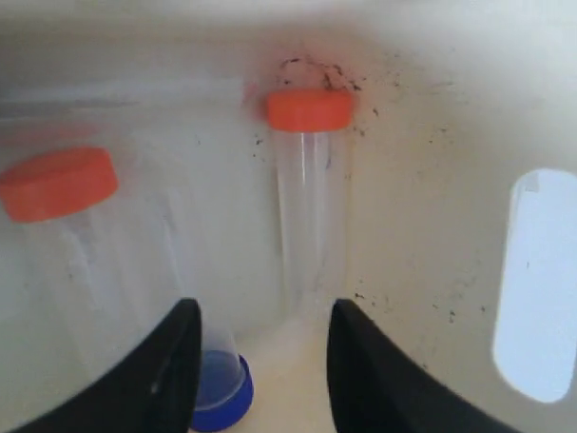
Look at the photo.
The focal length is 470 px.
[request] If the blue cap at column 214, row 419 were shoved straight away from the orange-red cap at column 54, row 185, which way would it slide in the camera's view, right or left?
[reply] Right
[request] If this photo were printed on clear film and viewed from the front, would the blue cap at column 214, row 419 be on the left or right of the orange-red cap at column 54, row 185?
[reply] Right
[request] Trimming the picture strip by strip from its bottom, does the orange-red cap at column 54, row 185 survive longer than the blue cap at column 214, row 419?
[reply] Yes
